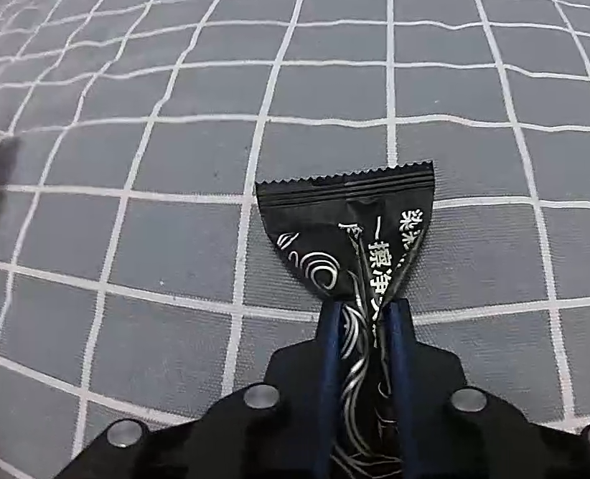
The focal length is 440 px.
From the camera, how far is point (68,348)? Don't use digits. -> Thirteen centimetres.
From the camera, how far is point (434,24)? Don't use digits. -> Nineteen centimetres.
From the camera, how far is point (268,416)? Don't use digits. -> Eight centimetres.
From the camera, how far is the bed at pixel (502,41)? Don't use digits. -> Eighteen centimetres.
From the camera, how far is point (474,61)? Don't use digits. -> Seventeen centimetres.
